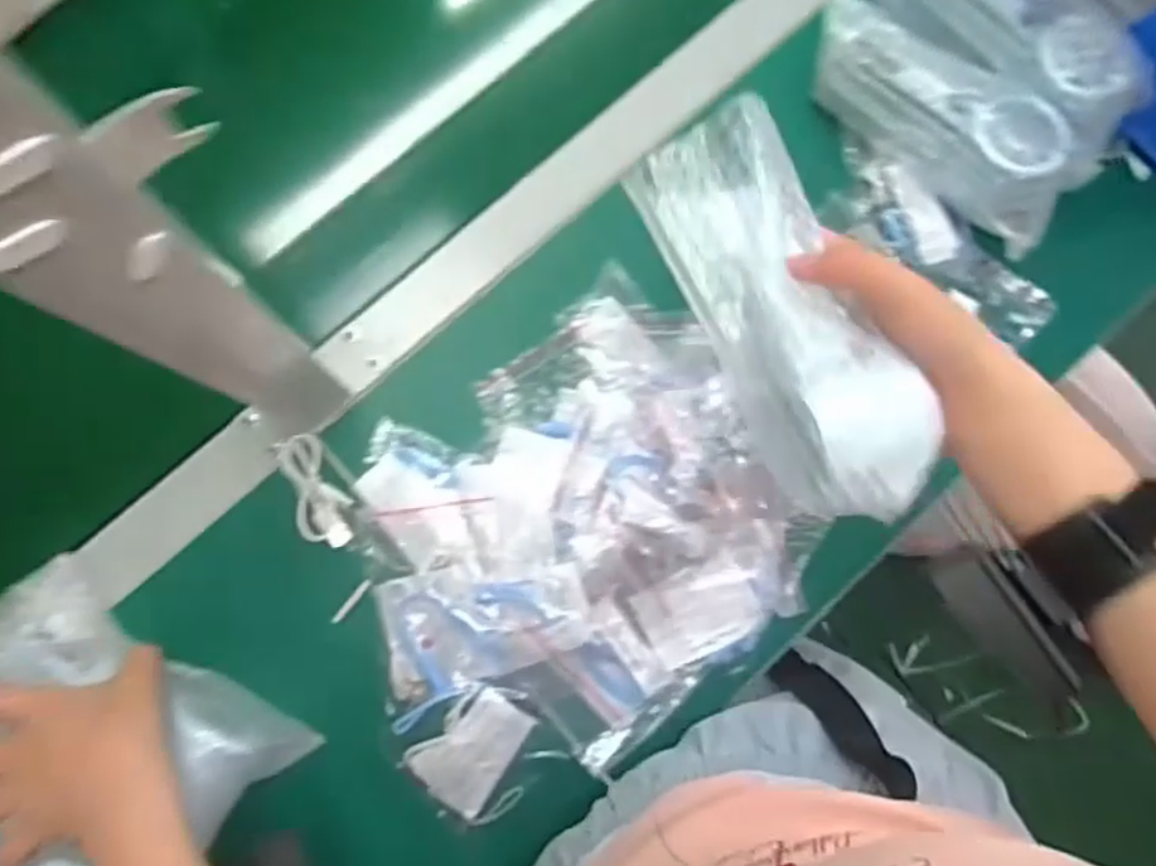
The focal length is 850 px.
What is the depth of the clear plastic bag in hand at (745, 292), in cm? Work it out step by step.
Endpoints: (674, 136), (900, 520)
True size ≈ 20.0 cm
Size in the image = √((900 − 674)² + (520 − 136)²) = 446 px
Distance from the camera = focal length × true size / size in the image = 850 × 20.0 / 446 = 38.1 cm
